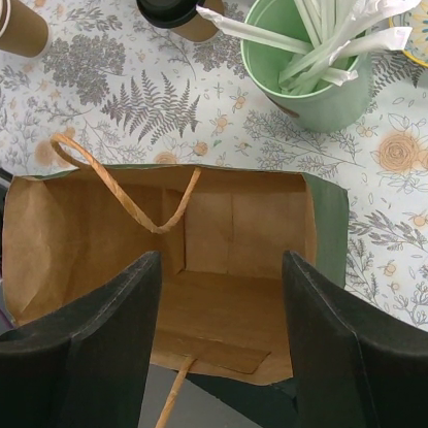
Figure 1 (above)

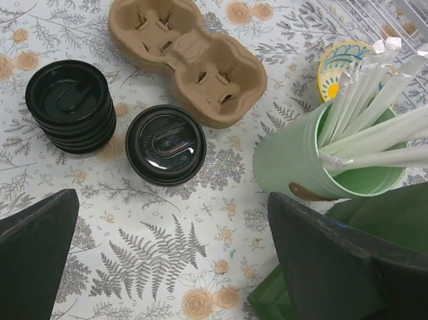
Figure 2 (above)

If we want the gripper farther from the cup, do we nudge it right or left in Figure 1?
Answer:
left
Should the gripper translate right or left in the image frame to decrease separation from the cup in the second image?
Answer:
right
